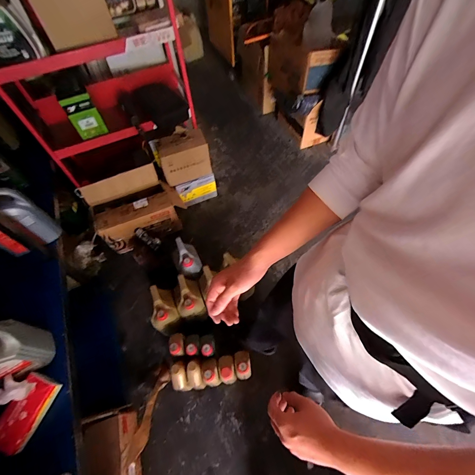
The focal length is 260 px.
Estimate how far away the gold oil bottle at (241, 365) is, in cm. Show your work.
Endpoints: (241, 351), (244, 380)
Real size ≈ 12.7 cm
Size in pixels = √((244 − 241)² + (380 − 351)²) = 29 px
Depth = focal length × real size ÷ size in pixels = 260 × 12.7 ÷ 29 = 113.9 cm
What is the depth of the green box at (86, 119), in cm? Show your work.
Endpoints: (72, 96), (96, 137)
Real size ≈ 24.7 cm
Size in pixels = √((96 − 72)² + (137 − 96)²) = 48 px
Depth = focal length × real size ÷ size in pixels = 260 × 24.7 ÷ 48 = 133.8 cm
